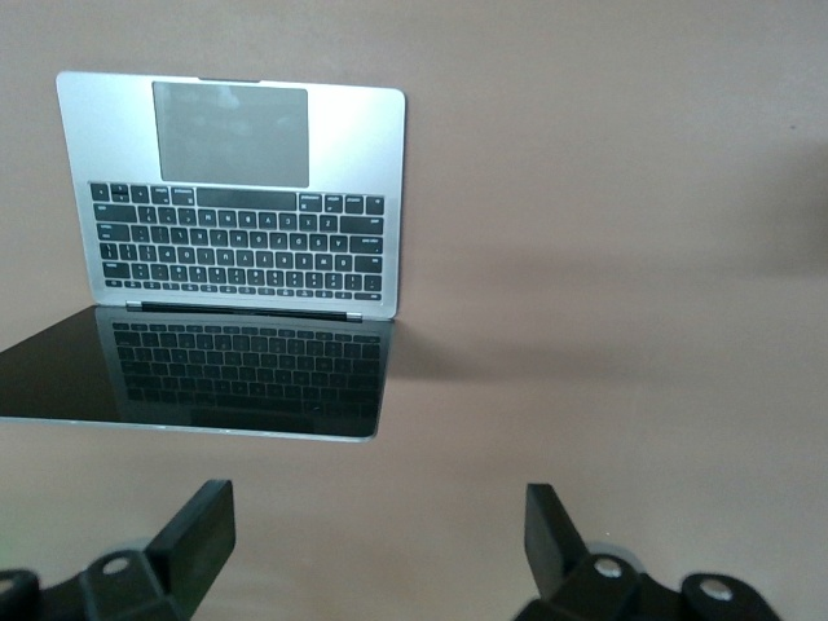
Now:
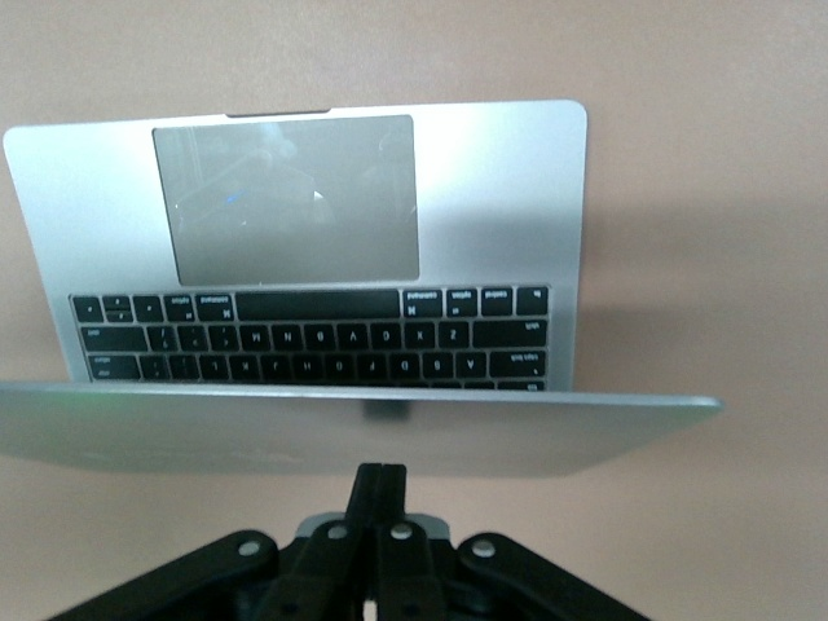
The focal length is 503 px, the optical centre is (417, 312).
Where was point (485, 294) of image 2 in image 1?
[347, 199]
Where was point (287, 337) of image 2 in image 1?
[228, 218]
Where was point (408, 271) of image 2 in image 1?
[302, 182]
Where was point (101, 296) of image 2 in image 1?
[109, 184]
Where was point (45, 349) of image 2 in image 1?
[67, 217]
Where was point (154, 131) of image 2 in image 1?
[153, 83]
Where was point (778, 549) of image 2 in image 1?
[524, 379]
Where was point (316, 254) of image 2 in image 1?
[248, 167]
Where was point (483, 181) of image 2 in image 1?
[347, 132]
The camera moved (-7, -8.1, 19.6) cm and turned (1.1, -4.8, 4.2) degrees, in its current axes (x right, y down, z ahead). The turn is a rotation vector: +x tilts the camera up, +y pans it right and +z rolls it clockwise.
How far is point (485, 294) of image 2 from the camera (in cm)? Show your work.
In image 1: (347, 199)
Lens distortion: small
Without the rotation = (347, 199) rotated by (-1.1, 4.8, -4.2) degrees = (382, 214)
Parallax in x = 382 − 485 = -103 px
Pixels from centre = 382 − 417 = -35 px
Depth = (focal length × move right − pixels from centre × move ahead) ÷ parallax = (503 × (-7) − (-35) × 19.6) ÷ (-103) = (-3521 − (-686)) ÷ (-103) = -2835 ÷ (-103) = 27.5 cm
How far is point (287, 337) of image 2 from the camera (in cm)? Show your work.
In image 1: (228, 218)
Lens distortion: small
Without the rotation = (228, 218) rotated by (-1.1, 4.8, -4.2) degrees = (269, 243)
Parallax in y = 243 − 337 = -94 px
Pixels from centre = 243 − 312 = -69 px
Depth = (focal length × move down − pixels from centre × move ahead) ÷ parallax = (503 × (-8.1) − (-69) × 19.6) ÷ (-94) = (-4074.3 − (-1352.4)) ÷ (-94) = -2721.9 ÷ (-94) = 29.0 cm
